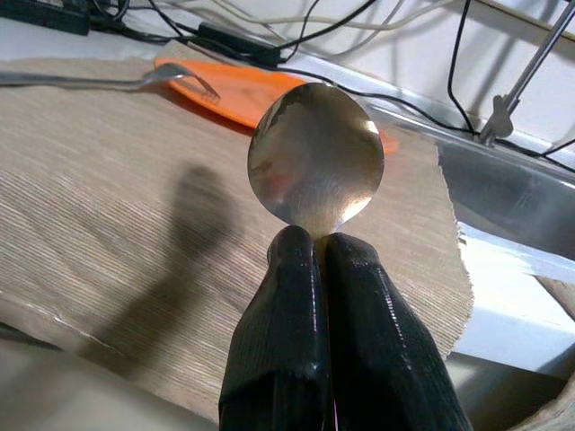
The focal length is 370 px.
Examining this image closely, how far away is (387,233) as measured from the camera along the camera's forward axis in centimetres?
21.3

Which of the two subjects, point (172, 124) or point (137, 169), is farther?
point (172, 124)

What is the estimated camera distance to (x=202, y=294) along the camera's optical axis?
158 millimetres

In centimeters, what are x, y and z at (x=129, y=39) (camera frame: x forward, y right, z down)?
(48.8, -21.7, -24.0)

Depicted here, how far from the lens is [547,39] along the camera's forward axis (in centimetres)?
57.9

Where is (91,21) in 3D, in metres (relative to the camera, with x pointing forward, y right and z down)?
(0.462, -0.255, -0.249)

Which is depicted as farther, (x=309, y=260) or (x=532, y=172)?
(x=532, y=172)

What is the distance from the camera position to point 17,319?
155 mm

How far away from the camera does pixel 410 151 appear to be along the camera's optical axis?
389 millimetres

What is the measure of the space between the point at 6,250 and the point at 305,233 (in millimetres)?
134

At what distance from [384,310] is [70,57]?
36.6 centimetres

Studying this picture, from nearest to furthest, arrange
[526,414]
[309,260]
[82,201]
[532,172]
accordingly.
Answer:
[309,260] → [82,201] → [526,414] → [532,172]

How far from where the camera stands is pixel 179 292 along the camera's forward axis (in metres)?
0.158

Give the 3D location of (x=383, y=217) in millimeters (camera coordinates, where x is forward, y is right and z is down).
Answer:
(230, 59, 1)

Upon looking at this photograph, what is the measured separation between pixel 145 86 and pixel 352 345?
0.299 meters

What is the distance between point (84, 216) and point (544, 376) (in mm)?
271

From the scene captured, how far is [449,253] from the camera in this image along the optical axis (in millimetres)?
214

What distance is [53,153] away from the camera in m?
0.177

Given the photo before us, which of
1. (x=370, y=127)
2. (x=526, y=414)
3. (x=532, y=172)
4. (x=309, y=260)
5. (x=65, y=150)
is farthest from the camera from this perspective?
(x=532, y=172)

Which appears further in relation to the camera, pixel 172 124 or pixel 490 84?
pixel 490 84

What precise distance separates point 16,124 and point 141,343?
135 millimetres

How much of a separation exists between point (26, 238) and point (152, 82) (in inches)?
7.50

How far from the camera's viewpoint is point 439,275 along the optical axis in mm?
191
